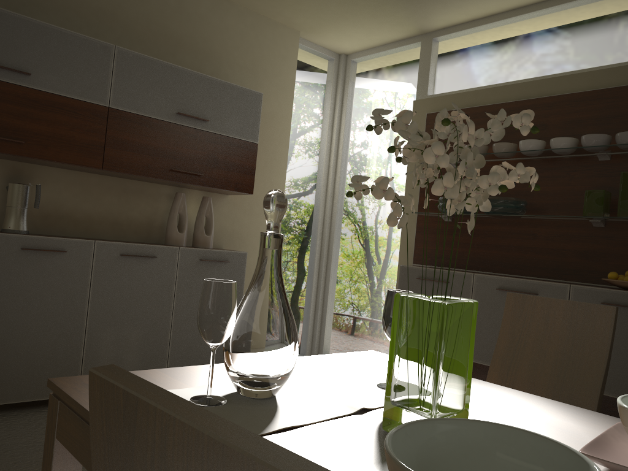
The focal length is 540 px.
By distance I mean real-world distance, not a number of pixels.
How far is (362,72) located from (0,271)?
3.52 meters

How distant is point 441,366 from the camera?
91 centimetres

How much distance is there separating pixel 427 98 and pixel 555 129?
3.76 ft

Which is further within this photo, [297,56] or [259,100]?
[297,56]

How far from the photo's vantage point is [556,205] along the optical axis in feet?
11.6

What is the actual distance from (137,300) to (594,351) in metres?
2.79

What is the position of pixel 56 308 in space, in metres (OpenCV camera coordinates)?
(-1.54, 0.44, 3.25)

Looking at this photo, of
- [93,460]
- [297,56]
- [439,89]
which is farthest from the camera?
[297,56]

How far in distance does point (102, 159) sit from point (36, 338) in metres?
1.14

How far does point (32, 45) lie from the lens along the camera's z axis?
10.1 feet

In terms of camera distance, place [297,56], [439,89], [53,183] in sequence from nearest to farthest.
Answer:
[53,183] → [439,89] → [297,56]

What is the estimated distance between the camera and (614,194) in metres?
3.27

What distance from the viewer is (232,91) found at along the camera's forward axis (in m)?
3.99

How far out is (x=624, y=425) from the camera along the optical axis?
894 millimetres

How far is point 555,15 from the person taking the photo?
380cm

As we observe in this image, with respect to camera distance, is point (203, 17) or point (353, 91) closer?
point (203, 17)

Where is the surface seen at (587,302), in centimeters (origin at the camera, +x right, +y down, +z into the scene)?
(151, 37, 300)

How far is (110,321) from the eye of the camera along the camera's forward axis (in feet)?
11.4

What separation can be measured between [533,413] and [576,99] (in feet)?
9.44

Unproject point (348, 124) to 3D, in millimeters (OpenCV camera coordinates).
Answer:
(333, -1070, 5229)

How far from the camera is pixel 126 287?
3.53m

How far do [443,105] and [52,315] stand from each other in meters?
3.16

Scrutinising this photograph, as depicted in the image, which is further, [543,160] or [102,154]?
[543,160]
